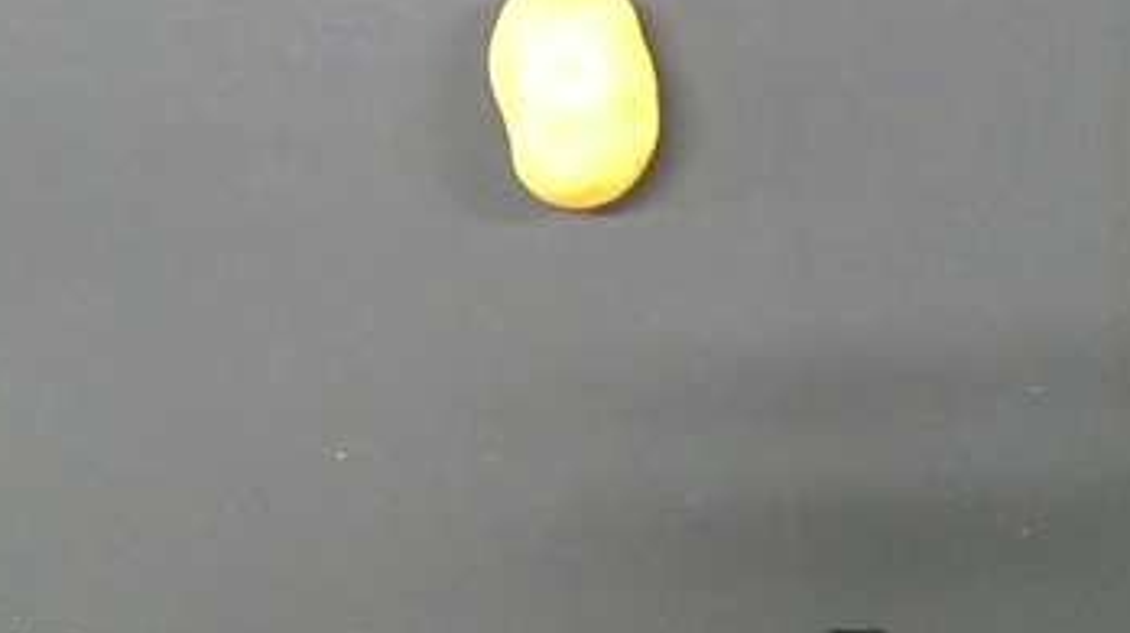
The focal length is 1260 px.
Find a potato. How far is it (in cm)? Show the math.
Pixel: (576, 92)
Edges: (499, 111), (656, 71)
Apparent size = sqrt((656 - 499)^2 + (111 - 71)^2) = 162 px
Physical size ≈ 6.4 cm
Distance = focal length * physical size / apparent size = 1260 * 6.4 / 162 = 49.8 cm
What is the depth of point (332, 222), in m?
0.551
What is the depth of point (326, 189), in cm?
54.9
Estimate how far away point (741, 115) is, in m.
0.537
